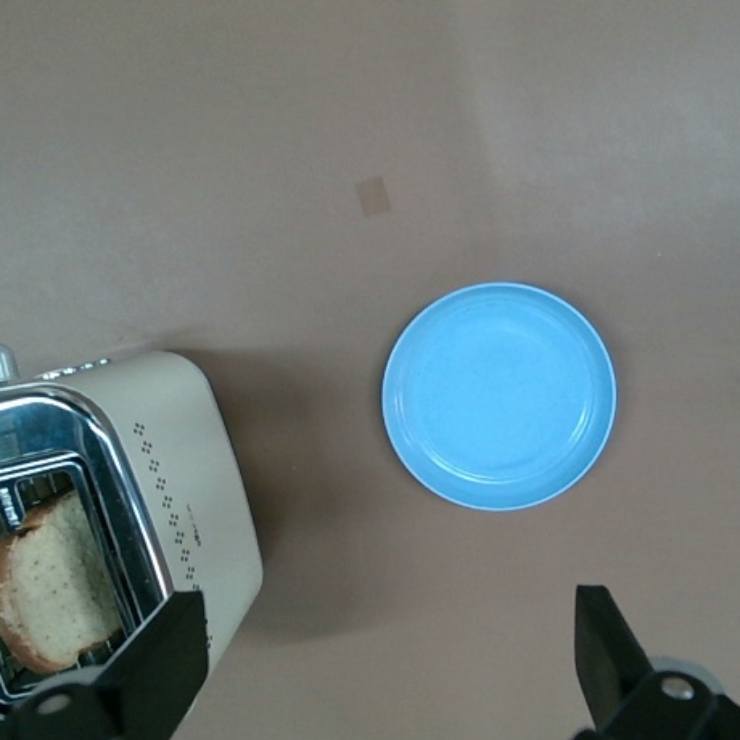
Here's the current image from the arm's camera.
Q1. Panning which way, left or right, would be sensible if you want the toaster centred in the shot?
A1. left

Q2. Is the statement 'the toaster is to the right of the gripper, as the camera sees it' false or true?
A2. false

